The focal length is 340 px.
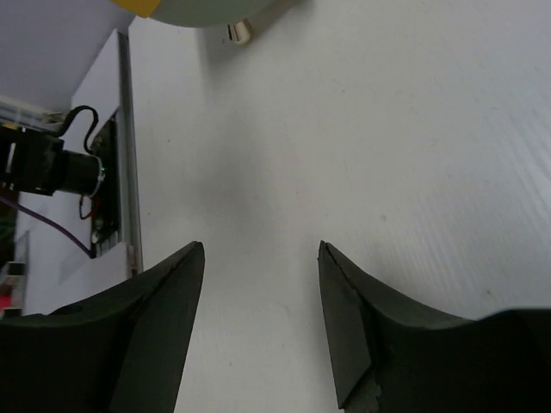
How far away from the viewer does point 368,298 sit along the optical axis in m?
0.085

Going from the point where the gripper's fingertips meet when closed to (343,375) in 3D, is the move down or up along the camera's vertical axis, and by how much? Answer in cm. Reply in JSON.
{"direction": "down", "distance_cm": 3.2}

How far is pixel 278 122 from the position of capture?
29.3 centimetres

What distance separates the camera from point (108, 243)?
0.493m

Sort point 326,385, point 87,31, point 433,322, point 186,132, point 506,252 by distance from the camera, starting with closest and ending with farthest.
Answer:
point 433,322, point 506,252, point 326,385, point 186,132, point 87,31

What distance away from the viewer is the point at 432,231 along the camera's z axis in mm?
192

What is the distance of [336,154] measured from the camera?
0.247 metres

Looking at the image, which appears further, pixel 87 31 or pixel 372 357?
pixel 87 31

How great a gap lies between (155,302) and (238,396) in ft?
0.738

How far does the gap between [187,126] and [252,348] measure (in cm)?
26.1

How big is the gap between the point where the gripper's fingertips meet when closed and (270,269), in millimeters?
126

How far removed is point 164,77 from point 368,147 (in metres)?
0.348

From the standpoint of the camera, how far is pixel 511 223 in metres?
0.167

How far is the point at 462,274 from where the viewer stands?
17.8 centimetres

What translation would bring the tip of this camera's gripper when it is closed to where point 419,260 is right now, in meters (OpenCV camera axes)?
(0.090, 0.012, 0.045)

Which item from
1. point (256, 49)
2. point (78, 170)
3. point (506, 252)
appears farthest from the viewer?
point (78, 170)

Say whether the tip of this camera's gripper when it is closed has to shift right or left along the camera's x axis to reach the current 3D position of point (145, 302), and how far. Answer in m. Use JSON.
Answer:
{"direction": "left", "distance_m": 0.026}

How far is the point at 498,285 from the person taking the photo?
6.57 inches

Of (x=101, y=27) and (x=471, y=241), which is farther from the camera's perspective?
(x=101, y=27)

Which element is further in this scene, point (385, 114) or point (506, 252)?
point (385, 114)

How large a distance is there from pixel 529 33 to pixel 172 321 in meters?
0.220

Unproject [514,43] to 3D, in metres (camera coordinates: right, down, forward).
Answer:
(0.128, -0.090, 0.179)

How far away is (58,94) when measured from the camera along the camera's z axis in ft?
2.416

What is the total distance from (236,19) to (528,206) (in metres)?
0.269

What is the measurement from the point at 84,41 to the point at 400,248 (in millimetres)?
718

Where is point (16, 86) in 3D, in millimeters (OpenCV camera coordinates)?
(-543, -263, 699)

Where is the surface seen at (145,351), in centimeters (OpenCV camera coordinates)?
(-3.2, 3.5, 8.3)
